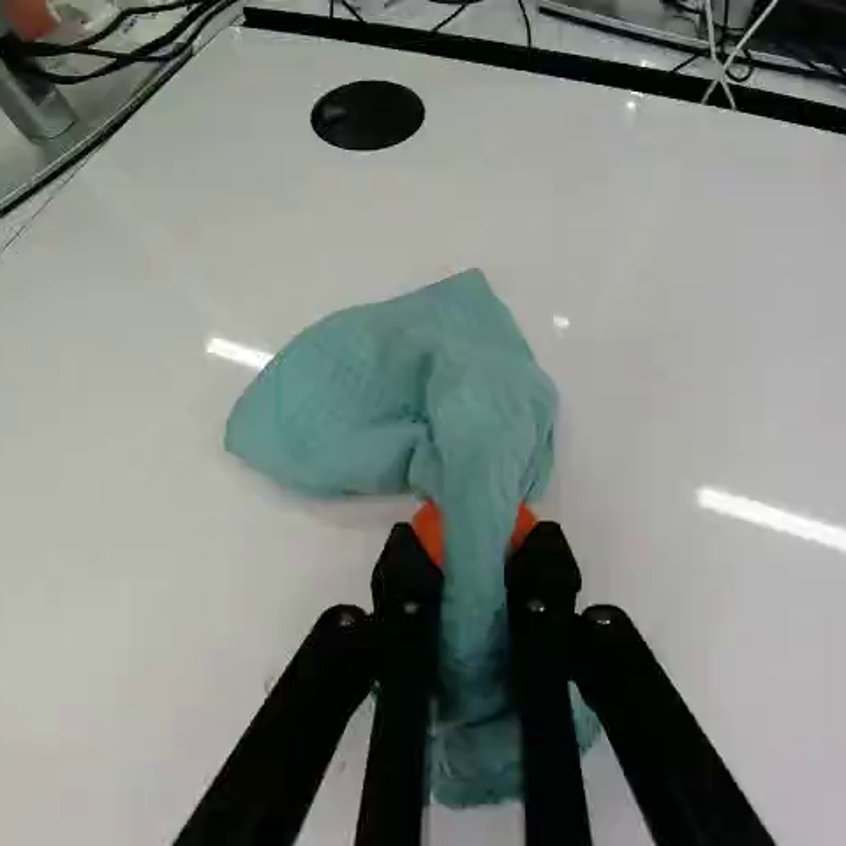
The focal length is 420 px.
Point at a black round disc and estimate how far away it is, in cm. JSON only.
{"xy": [367, 115], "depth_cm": 32.9}
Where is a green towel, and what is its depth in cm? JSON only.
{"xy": [490, 415], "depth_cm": 15.1}
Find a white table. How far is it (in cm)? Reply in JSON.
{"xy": [772, 371], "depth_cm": 24.0}
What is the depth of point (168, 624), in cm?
18.9
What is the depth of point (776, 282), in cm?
26.5
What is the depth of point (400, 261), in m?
0.272
